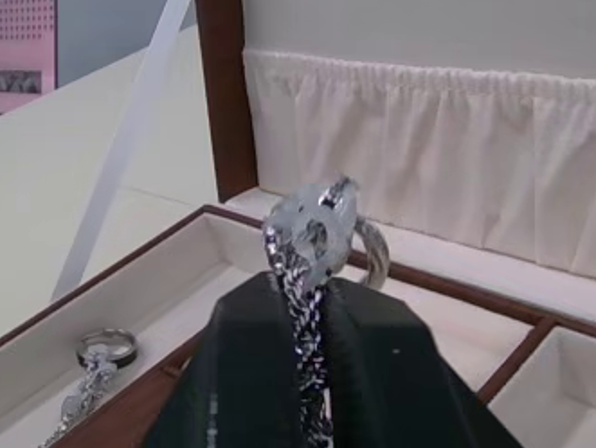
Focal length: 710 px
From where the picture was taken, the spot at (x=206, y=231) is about 11.3 in away.
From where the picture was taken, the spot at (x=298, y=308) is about 3.7 in away.
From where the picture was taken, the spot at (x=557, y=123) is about 8.1 in away.
